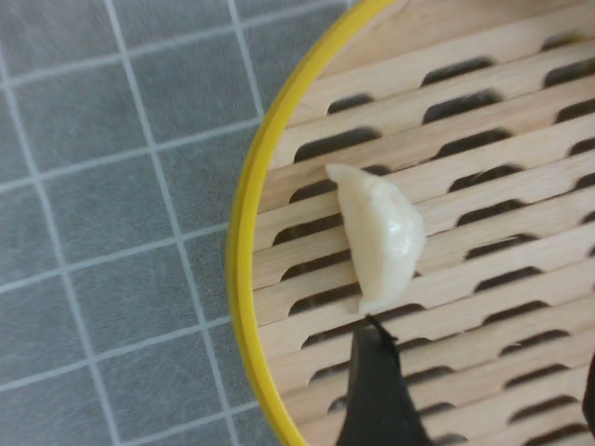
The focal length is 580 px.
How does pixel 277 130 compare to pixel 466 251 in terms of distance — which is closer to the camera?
pixel 277 130

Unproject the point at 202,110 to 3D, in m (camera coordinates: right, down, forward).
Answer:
(-0.042, -0.049, 0.252)

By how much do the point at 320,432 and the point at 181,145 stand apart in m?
0.13

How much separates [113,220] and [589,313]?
205 mm

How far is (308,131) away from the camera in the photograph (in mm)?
227

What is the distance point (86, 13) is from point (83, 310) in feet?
0.41

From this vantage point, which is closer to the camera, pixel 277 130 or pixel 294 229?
pixel 277 130

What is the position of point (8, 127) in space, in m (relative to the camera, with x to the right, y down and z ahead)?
(-0.121, -0.040, 0.239)

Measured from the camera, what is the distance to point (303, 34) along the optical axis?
0.26 meters

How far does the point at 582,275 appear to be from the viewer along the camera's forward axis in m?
0.25

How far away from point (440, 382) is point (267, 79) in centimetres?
14.8

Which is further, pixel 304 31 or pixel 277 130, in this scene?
pixel 304 31

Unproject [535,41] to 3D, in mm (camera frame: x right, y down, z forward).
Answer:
(97, -74, 244)

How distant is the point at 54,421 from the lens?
0.814 ft

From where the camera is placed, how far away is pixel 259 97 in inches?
10.02

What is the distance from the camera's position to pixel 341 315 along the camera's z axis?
0.24 meters

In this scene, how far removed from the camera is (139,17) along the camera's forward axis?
0.24 meters

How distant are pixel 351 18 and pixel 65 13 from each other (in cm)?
12.6

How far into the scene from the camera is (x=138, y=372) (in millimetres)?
253

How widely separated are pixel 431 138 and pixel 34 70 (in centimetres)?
16.7

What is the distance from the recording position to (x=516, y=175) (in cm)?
24.5
